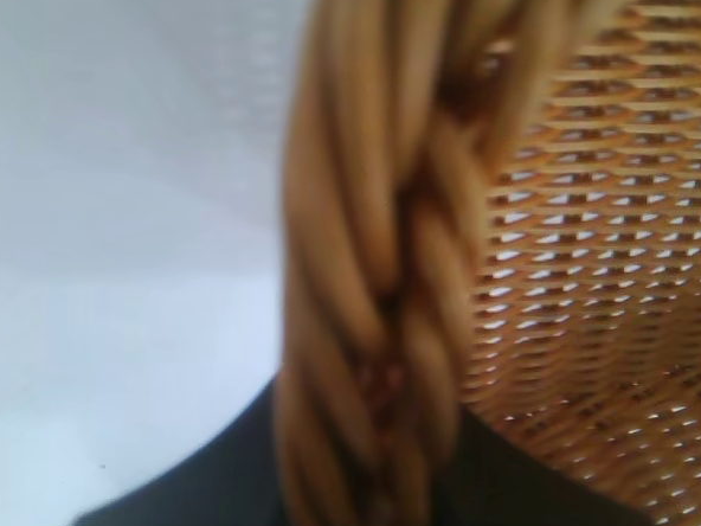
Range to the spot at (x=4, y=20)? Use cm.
The depth is 16 centimetres.
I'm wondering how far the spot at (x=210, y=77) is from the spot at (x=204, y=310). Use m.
0.08 metres
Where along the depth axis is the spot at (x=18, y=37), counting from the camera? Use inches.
I'd estimate 6 inches.
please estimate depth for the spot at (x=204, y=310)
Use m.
The camera is 0.22 metres from the spot at (x=204, y=310).
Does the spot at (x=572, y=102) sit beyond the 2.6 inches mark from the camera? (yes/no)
Yes.
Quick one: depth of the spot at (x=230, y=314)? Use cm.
The depth is 22 centimetres.
